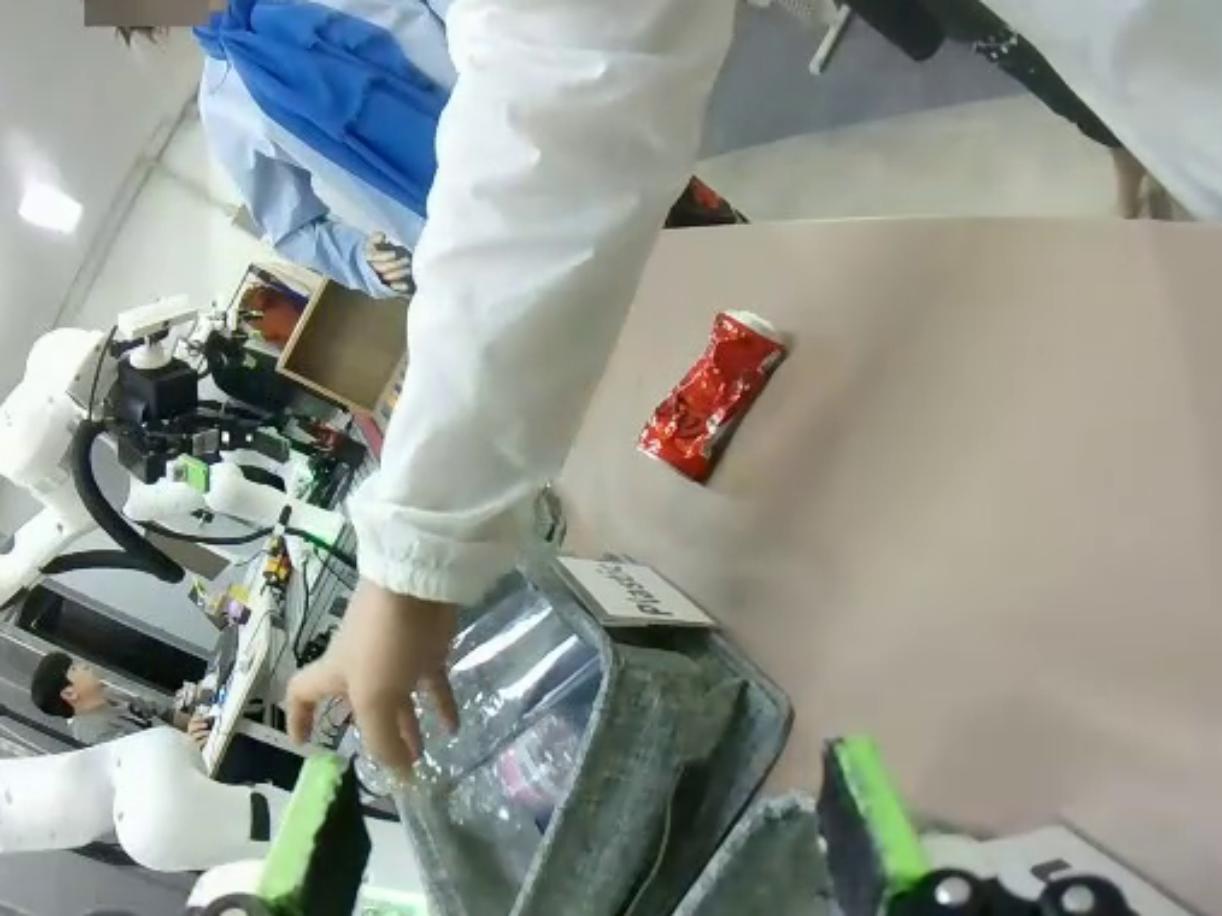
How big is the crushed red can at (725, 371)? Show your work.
Real size: about 12.1 cm
Endpoints: (668, 463), (760, 318)
Apparent size = sqrt((760 - 668)^2 + (463 - 318)^2) = 172 px
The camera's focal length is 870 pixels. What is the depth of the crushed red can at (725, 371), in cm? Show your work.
Depth = focal length * real size / apparent size = 870 * 12.1 / 172 = 61.2 cm
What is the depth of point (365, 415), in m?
2.572
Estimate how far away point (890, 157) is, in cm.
204.5
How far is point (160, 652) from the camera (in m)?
5.065
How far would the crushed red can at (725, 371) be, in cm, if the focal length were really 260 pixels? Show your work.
Depth = focal length * real size / apparent size = 260 * 12.1 / 172 = 18.3 cm
